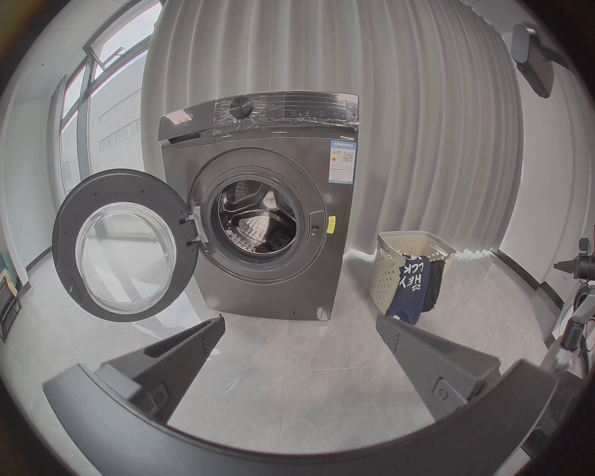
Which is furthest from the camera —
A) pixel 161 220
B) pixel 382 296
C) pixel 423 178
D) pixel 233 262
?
pixel 423 178

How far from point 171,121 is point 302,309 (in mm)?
822

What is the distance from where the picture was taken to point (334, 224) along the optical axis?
46.5cm

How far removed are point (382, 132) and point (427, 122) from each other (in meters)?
0.36

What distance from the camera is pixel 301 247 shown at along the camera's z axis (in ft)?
1.70

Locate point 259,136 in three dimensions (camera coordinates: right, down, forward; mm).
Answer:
(-96, -258, 364)

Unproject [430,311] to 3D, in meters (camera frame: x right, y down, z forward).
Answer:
(0.735, 0.411, 0.676)

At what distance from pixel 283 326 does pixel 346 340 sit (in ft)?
0.94

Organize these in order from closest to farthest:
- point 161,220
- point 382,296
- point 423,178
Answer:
point 161,220, point 382,296, point 423,178

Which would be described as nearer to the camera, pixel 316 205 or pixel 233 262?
pixel 316 205

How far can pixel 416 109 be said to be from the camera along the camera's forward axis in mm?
685

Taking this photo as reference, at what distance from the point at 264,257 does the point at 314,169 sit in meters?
0.37

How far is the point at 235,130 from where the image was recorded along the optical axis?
0.35 metres

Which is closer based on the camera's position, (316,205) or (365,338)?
(316,205)

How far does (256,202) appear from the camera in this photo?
0.75 meters

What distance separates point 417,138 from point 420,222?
599 mm

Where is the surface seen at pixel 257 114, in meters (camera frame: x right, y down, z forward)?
(-0.099, -0.306, 0.334)

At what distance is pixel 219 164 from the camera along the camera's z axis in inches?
16.02

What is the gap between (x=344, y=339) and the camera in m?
0.60

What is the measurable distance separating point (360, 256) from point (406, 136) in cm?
90.2

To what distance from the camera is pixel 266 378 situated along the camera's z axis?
1.500 ft

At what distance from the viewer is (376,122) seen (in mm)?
802
